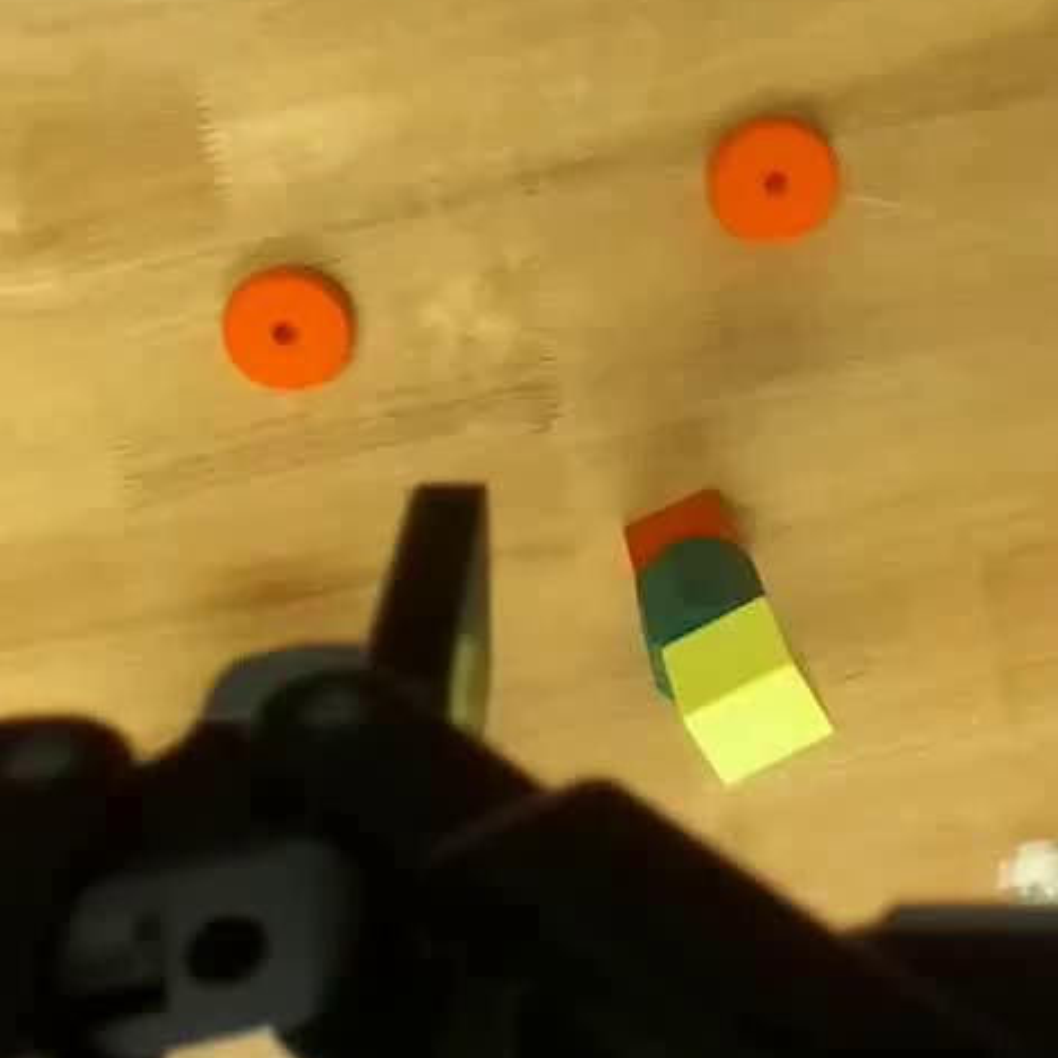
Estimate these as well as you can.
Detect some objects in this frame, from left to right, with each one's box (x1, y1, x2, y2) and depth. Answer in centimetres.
- orange round disc: [223, 268, 352, 390]; 48.0 cm
- red block: [625, 490, 740, 578]; 51.8 cm
- green block: [636, 537, 762, 697]; 48.3 cm
- yellow cube: [661, 598, 832, 783]; 44.5 cm
- orange round disc: [708, 117, 841, 241]; 48.2 cm

